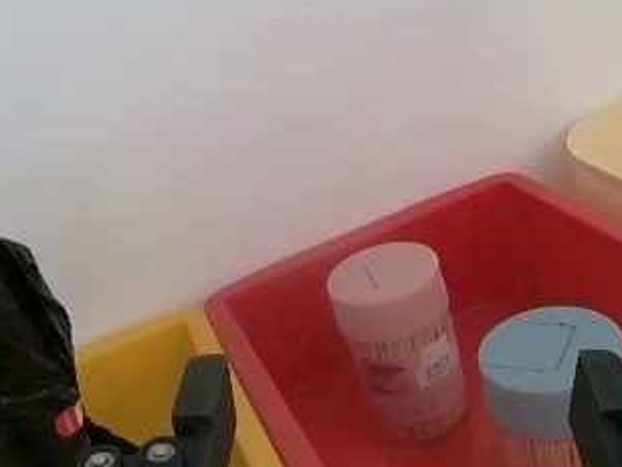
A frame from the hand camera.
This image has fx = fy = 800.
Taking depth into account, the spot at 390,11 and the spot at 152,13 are eleven centimetres apart.
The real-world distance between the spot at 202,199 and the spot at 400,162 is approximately eleven centimetres.
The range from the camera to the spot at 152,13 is thirty-five centimetres.
